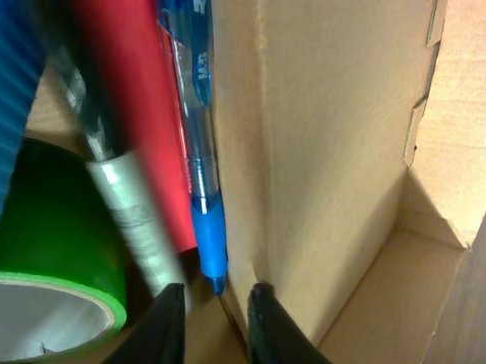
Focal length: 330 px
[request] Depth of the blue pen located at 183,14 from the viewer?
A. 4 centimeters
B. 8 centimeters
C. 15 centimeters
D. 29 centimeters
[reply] B
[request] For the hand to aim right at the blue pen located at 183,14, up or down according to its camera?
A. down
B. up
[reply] B
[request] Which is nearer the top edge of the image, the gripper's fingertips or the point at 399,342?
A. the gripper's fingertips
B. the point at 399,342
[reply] A
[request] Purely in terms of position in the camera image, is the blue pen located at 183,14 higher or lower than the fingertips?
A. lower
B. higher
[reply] B
